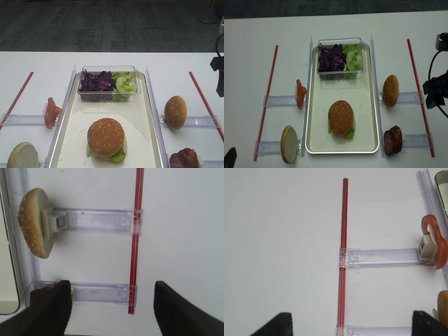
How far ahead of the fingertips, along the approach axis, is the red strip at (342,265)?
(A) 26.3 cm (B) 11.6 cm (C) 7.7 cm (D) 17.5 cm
(A) 26.3 cm
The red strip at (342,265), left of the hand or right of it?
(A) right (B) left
(B) left
